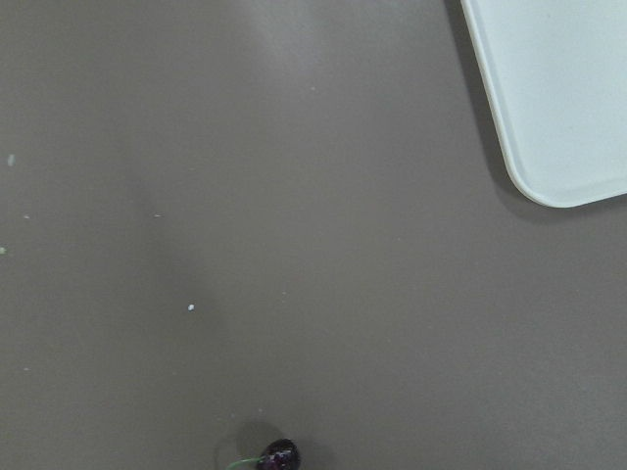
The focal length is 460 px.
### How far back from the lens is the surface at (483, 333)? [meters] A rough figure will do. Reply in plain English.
Measured from the camera, the surface at (483, 333) is 0.29 meters away.

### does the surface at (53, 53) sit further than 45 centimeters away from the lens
nope

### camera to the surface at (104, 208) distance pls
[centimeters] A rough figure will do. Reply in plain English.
In camera coordinates, the surface at (104, 208) has a depth of 29 centimeters.

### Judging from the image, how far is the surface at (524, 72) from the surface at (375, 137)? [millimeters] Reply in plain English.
The distance separating the surface at (524, 72) and the surface at (375, 137) is roughly 114 millimeters.

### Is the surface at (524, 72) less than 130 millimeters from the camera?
nope

